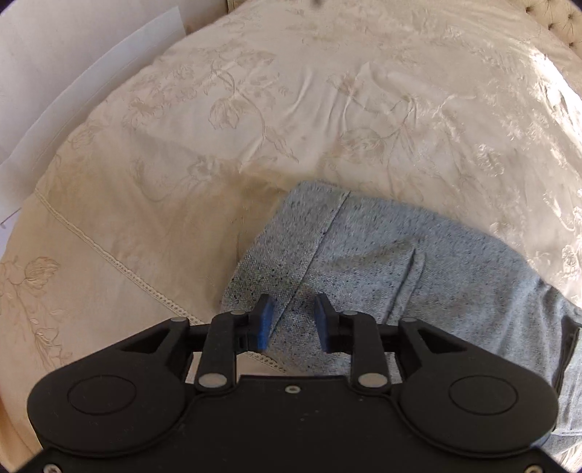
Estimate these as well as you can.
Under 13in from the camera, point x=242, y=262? yes
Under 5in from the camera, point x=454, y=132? no
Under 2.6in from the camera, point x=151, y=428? yes
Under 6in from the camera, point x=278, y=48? no
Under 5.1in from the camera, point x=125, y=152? no
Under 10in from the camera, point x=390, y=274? yes
